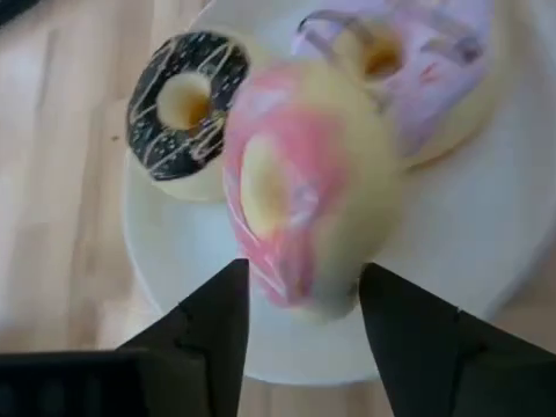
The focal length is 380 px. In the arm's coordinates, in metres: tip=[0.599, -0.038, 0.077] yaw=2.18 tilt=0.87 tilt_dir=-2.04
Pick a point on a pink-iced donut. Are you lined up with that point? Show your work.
Pink-iced donut: at (301, 196)
Spot straight below the gripper: (310, 279)
Error right in the picture ≈ 0.009 m (measured in the arm's xy plane; from this camera angle, the point appears left of the landing spot)
Error up in the picture ≈ 0.016 m
Picture right, in the arm's axes = (cos(yaw), sin(yaw)) = (cos(2.18), sin(2.18)) = (-0.572, 0.820)
Picture up, in the arm's axes = (-sin(yaw), cos(yaw)) = (-0.820, -0.572)
Move = error right * picture right + error up * picture up = 0.009 * (-0.572, 0.820) + 0.016 * (-0.820, -0.572) = (-0.018, -0.002) m
New position = tip + move = (0.599, -0.038) + (-0.018, -0.002) = (0.581, -0.040) m
Length of the move = sqrt((-0.018)^2 + (-0.002)^2) = 0.018 m
Lined up (within 0.02 m)? 0.018 < 0.02, so yes
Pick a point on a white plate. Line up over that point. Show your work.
White plate: at (526, 209)
Spot straight below the gripper: (310, 279)
Error right in the picture ≈ 0.060 m
Error up in the picture ≈ 0.023 m
Picture right, in the arm's axes = (cos(yaw), sin(yaw)) = (cos(2.18), sin(2.18)) = (-0.572, 0.820)
Picture up, in the arm's axes = (-sin(yaw), cos(yaw)) = (-0.820, -0.572)
Move = error right * picture right + error up * picture up = 0.060 * (-0.572, 0.820) + 0.023 * (-0.820, -0.572) = (-0.053, 0.036) m
New position = tip + move = (0.599, -0.038) + (-0.053, 0.036) = (0.546, -0.002) m
Length of the move = sqrt((-0.053)^2 + 0.036^2) = 0.064 m
Lined up to begin with (within 0.02 m)? 0.064 >= 0.02, so no
